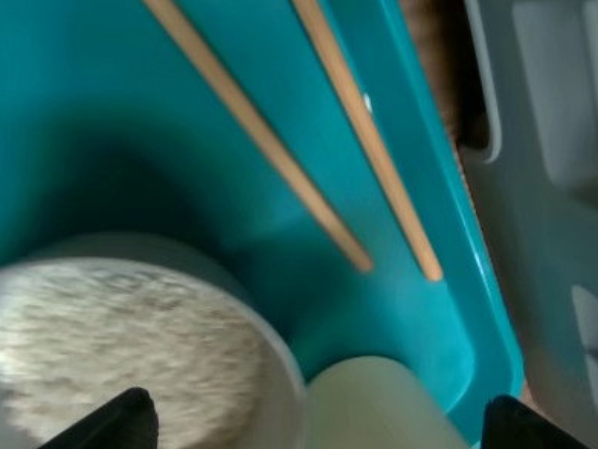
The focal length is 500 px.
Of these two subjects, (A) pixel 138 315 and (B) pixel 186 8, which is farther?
(A) pixel 138 315

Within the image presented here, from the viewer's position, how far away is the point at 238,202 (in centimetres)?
17.6

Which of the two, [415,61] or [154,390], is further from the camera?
[154,390]

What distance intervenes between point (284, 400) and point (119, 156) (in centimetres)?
10.5

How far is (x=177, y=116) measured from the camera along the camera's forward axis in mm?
163

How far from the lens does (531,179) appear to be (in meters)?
0.143

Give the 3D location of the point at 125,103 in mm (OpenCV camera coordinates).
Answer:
(-54, -38, 159)

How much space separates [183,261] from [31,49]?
0.253 feet

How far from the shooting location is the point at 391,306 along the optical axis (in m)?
0.202

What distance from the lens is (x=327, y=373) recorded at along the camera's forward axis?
0.206m

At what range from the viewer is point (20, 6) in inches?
5.74

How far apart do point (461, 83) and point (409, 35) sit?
2.6 cm

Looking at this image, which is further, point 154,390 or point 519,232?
point 154,390

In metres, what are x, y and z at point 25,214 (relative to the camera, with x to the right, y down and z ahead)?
(-0.091, -0.003, 0.170)

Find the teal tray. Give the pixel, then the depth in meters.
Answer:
(138, 162), 0.167 meters

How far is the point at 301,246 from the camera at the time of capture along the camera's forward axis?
7.31 inches

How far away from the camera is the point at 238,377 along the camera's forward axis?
19.2 centimetres
